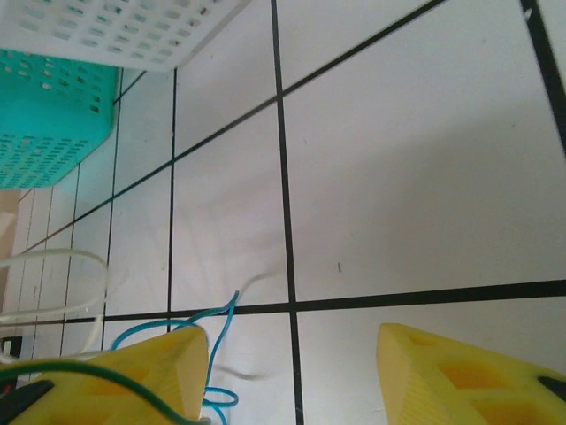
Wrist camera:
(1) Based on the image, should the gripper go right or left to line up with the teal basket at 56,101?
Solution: left
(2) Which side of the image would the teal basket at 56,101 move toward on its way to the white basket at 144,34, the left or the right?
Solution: right
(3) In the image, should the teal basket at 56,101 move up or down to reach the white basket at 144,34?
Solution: up
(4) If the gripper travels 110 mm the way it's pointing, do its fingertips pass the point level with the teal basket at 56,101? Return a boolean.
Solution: false
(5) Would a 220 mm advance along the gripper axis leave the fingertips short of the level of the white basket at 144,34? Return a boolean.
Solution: false
